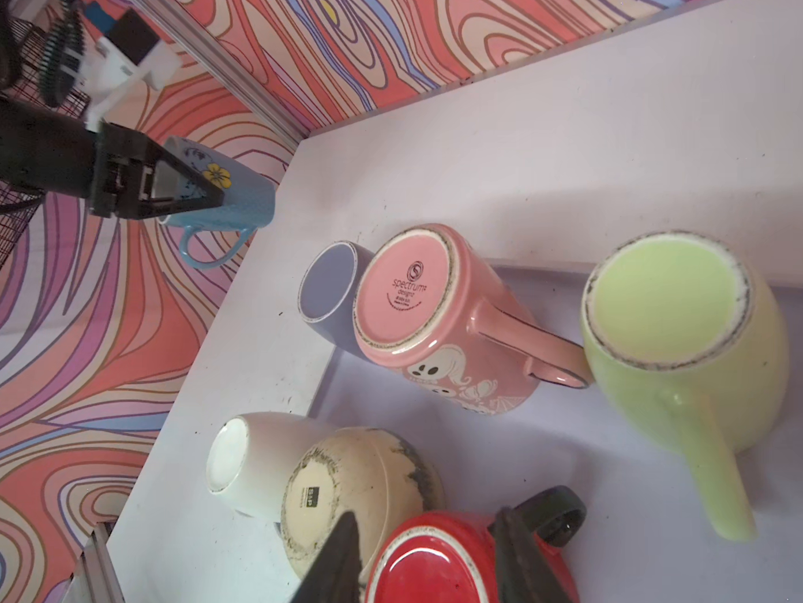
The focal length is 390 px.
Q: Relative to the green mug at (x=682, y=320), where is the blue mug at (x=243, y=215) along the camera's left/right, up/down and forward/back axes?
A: 28.7 centimeters left; 9.9 centimeters up; 27.5 centimeters forward
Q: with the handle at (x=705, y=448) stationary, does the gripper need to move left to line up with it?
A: no
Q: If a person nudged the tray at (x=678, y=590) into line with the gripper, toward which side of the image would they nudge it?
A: left
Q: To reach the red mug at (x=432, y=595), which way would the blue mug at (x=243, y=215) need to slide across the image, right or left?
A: right
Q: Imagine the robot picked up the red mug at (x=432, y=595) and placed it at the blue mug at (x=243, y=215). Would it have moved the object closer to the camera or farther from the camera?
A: farther
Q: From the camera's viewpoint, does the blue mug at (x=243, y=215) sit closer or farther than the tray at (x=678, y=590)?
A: farther
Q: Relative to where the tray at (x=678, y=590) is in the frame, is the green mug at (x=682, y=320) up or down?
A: up
